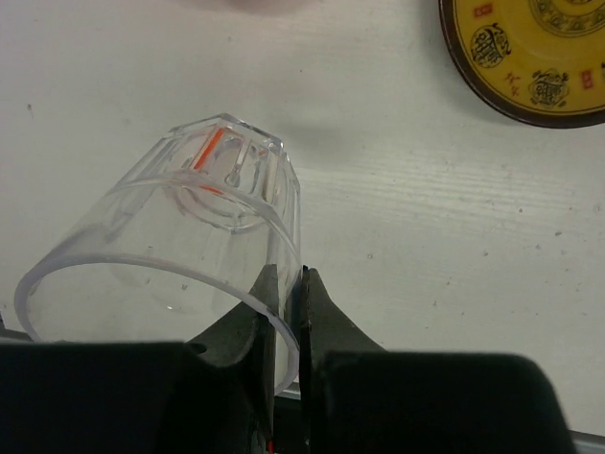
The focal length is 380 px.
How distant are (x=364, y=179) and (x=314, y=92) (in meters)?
0.069

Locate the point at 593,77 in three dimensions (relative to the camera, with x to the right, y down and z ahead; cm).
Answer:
(16.5, -8.5, 20.7)

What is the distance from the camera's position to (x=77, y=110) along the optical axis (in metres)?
0.282

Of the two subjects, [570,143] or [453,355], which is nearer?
[453,355]

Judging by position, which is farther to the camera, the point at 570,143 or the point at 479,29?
the point at 570,143

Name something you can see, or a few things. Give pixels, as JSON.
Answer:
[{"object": "clear plastic cup", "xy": [189, 227]}]

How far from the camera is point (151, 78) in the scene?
263mm

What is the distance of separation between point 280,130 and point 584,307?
270 mm

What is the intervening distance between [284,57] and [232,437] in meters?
0.235

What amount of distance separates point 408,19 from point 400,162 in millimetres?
89

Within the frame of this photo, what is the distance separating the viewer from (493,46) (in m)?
0.207

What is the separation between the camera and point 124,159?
0.957ft

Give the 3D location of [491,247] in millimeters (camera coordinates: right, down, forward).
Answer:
(141, 15, 275)

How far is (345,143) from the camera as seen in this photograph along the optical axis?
0.857 ft

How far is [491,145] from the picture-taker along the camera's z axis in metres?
0.247

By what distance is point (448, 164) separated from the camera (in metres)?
0.256

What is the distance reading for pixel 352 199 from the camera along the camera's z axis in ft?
0.908

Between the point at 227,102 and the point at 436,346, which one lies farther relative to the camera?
the point at 436,346
